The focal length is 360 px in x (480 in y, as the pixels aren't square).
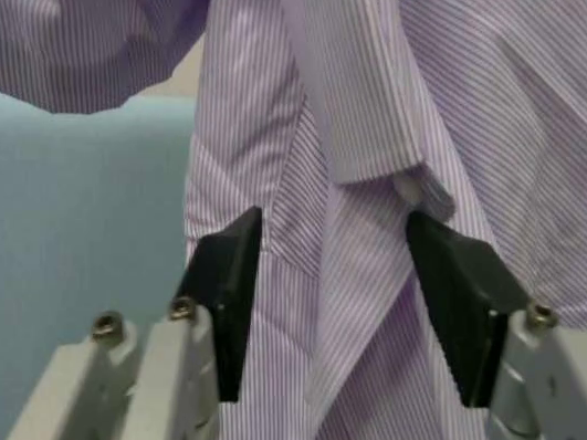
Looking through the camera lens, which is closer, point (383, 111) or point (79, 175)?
point (383, 111)

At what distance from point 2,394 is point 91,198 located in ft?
0.633

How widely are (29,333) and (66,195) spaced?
130mm

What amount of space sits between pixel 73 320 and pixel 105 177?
143 mm

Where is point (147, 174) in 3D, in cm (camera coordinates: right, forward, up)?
(-20.7, 51.4, 4.8)

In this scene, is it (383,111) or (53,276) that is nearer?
(383,111)

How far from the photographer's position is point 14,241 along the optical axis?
421 millimetres

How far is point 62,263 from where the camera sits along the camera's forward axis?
44.7cm

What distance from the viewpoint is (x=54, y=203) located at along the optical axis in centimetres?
44.6

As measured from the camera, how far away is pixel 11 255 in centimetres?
41.8

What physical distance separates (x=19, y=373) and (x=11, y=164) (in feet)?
0.599

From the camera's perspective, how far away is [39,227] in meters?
0.436

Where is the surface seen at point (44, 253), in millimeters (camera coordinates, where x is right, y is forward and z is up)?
(-301, 437, -31)

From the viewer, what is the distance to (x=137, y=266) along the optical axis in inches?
19.66

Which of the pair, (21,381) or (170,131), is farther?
(170,131)

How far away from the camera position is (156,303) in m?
0.512

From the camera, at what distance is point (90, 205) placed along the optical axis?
0.470 meters
